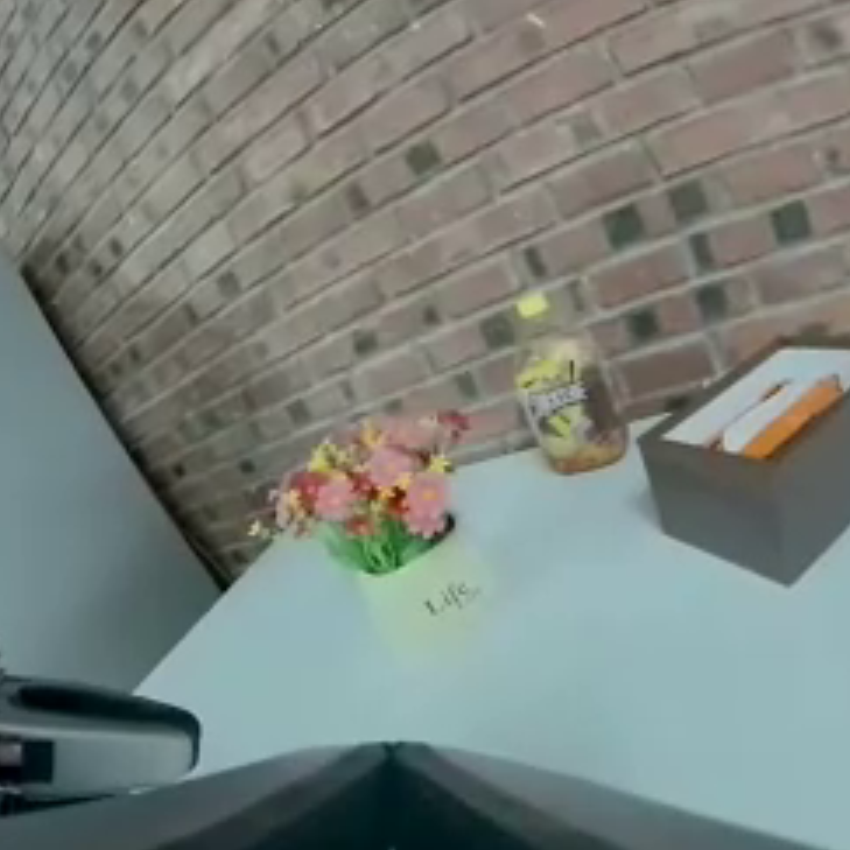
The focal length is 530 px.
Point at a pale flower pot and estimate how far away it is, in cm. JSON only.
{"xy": [428, 603], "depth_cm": 43.5}
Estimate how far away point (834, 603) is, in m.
0.279
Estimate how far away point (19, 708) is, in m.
0.187
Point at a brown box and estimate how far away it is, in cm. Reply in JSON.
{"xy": [771, 515], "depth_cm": 29.5}
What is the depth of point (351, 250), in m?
0.678
